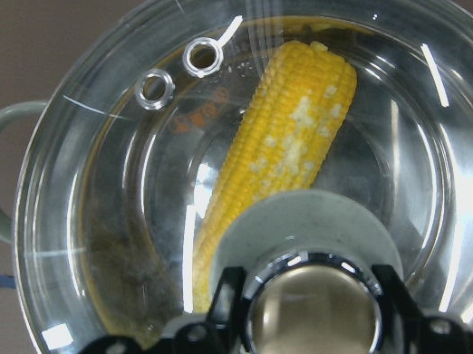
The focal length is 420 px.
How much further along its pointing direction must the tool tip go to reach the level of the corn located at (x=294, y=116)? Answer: Around 6.1 centimeters.
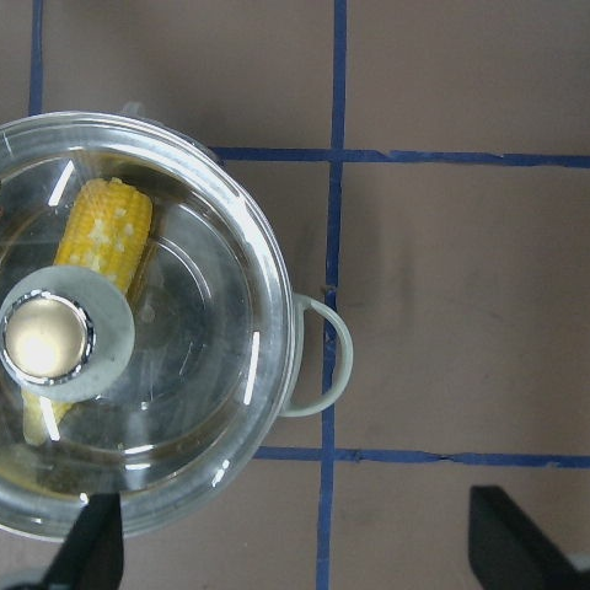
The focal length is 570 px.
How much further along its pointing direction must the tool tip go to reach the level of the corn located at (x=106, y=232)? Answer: Around 20.2 centimeters.
